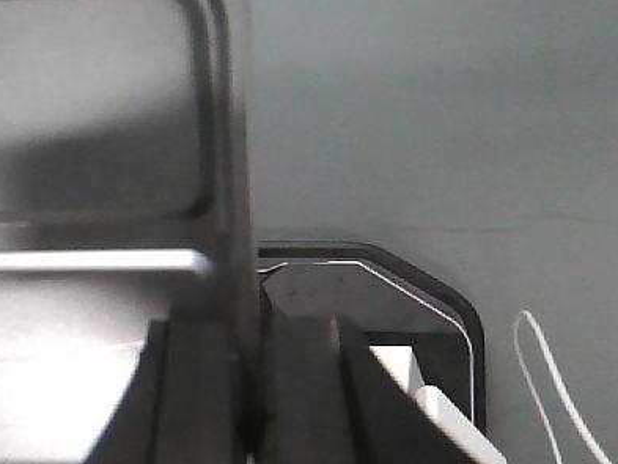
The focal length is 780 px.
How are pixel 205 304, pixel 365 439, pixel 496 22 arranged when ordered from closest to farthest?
pixel 365 439
pixel 205 304
pixel 496 22

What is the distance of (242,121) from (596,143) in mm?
862

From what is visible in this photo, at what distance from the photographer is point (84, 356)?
13.3cm

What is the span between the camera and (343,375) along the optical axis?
0.307ft

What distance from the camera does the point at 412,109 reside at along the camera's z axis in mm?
931

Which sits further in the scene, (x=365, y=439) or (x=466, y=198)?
(x=466, y=198)

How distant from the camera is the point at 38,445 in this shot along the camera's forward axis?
135 millimetres

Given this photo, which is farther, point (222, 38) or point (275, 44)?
point (275, 44)

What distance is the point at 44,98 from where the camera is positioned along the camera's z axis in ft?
0.435

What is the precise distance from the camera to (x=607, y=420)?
1070 mm

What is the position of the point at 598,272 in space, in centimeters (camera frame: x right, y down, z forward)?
(33.0, 4.5, 93.7)

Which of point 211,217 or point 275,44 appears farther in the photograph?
point 275,44

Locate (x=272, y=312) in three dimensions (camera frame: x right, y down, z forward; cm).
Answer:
(-0.5, 1.2, 11.3)

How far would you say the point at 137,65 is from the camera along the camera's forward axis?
130 millimetres

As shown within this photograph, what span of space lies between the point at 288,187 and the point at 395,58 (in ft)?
0.771

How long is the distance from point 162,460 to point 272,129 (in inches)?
39.27

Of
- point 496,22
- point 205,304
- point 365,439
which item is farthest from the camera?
point 496,22

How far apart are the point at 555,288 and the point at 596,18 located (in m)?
0.313

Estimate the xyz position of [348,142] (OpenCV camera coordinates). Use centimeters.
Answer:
(4.8, -11.0, 95.1)

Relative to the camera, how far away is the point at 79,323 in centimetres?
13.5

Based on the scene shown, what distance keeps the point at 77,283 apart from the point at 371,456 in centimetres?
7.4

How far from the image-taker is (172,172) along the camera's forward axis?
0.440 ft

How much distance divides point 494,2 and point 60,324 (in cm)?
82.7
